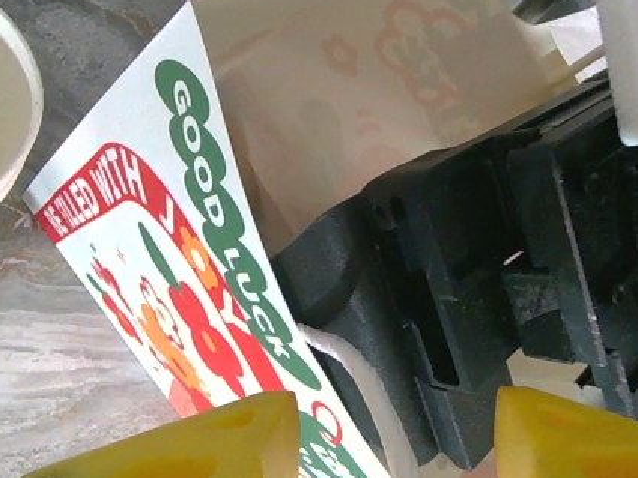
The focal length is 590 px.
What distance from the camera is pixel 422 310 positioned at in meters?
0.115

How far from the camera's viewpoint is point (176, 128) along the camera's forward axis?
0.526 ft

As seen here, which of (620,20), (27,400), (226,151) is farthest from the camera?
(27,400)

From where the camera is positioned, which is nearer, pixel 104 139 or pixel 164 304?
pixel 104 139

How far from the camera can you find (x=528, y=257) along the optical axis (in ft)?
0.364

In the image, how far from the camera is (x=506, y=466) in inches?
3.34

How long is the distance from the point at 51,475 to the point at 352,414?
0.081m

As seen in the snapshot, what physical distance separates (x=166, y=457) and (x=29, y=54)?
0.183 metres

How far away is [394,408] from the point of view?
0.122m

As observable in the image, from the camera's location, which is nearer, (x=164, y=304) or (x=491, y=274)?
(x=491, y=274)

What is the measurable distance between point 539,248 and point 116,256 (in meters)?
0.205

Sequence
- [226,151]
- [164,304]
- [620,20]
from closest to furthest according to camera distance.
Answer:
[620,20]
[226,151]
[164,304]

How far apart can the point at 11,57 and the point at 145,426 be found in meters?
0.239

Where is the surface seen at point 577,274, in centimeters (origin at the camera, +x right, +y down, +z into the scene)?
(4.5, 0.6, 10.0)

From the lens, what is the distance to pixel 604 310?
0.343ft

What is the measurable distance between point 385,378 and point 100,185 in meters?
0.158

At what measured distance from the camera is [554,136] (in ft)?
0.325

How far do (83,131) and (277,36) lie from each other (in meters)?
0.100

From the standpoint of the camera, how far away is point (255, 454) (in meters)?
0.072

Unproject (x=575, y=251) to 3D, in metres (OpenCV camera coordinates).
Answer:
(0.045, 0.002, 0.099)

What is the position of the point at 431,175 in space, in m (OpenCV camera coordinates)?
(0.020, -0.011, 0.101)

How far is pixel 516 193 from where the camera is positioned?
0.336ft

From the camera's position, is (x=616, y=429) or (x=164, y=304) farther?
(x=164, y=304)
